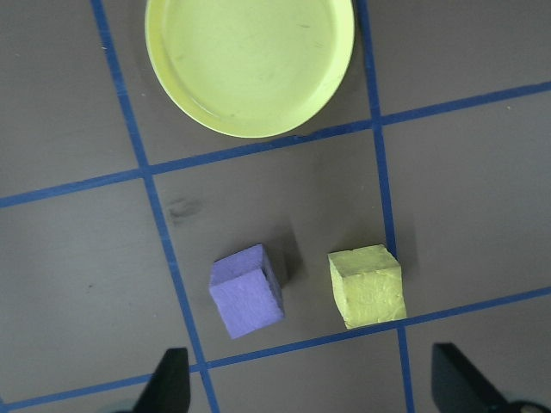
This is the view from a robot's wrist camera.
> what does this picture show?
a purple block, a yellow block and a round yellow plate sit on a grey surface marked with blue lines, with dark gripper fingers at the bottom edge.
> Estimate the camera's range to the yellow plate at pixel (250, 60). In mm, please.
387mm
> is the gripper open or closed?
it's open.
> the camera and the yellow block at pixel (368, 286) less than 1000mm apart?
yes
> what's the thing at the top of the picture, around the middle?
a round yellow plate
